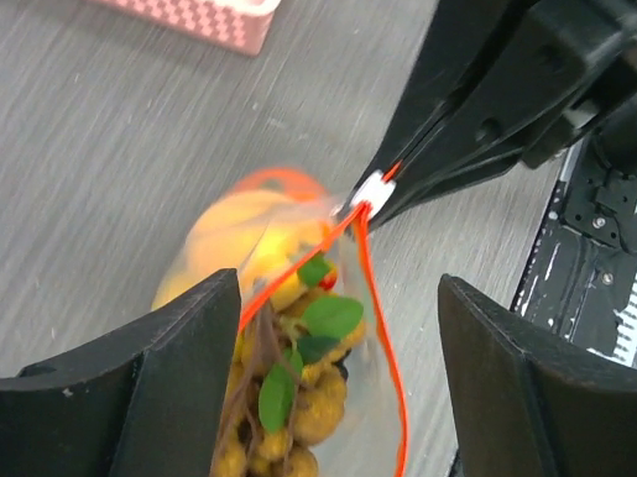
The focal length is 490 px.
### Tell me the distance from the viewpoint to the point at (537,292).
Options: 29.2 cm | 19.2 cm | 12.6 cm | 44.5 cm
44.5 cm

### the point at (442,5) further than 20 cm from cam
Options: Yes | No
No

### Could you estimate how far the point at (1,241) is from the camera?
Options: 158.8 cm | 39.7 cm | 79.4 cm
39.7 cm

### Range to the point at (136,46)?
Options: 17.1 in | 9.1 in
17.1 in

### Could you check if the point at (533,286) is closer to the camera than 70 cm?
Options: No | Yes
Yes

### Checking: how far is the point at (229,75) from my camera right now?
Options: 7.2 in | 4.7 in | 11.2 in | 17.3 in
17.3 in

